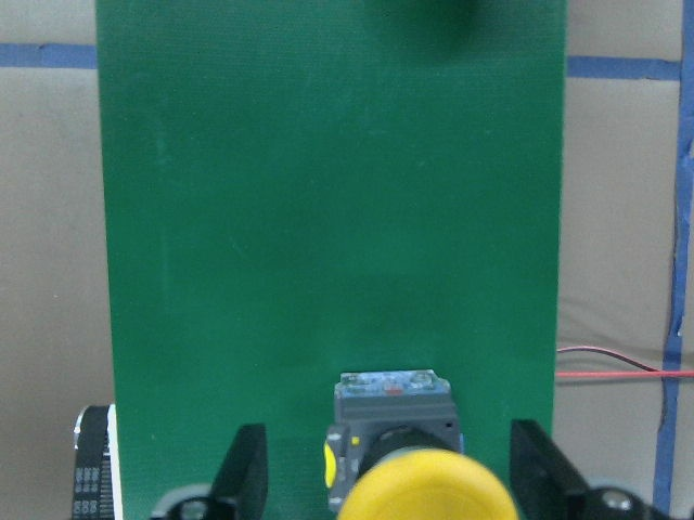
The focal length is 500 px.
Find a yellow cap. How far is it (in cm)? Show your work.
Location: (435, 484)
Edges: (356, 484), (501, 484)
Size in pixels = 501 − 356 = 145 px
Physical size ≈ 4.0 cm
Depth = focal length × physical size ÷ size in pixels = 500 × 4.0 ÷ 145 = 13.8 cm
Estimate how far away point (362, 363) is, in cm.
17.1
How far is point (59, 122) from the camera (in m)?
0.22
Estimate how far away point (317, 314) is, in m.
0.17
